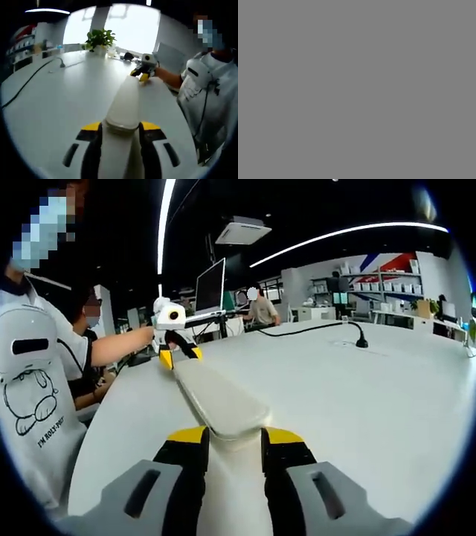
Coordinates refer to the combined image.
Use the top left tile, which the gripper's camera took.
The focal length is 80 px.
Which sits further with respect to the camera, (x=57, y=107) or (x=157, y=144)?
(x=57, y=107)

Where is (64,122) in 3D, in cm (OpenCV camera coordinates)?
(-10.8, 6.3, 10.8)

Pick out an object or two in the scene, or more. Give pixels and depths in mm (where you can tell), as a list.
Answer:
- white table (63,108): 134 mm
- potted plant (99,39): 783 mm
- long cream-white cutlery case (126,101): 150 mm
- black cable (29,80)

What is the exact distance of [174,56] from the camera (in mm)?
1719

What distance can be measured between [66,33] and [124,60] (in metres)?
3.833

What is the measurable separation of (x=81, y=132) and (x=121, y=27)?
2732 millimetres

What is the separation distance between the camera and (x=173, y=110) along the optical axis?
0.211m

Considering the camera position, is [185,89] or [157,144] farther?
[185,89]

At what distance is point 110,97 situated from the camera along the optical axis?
211 millimetres

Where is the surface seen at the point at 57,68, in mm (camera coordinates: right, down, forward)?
(-359, -116, 314)

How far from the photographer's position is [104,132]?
117mm

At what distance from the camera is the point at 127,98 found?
15.7 cm

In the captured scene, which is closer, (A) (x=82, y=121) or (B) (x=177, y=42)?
(A) (x=82, y=121)

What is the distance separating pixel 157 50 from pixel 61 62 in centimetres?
220.4

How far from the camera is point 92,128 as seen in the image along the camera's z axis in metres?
0.088

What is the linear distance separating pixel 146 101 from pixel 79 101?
18.7 cm

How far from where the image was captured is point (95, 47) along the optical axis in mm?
826

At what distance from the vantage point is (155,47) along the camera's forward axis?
1.946 metres
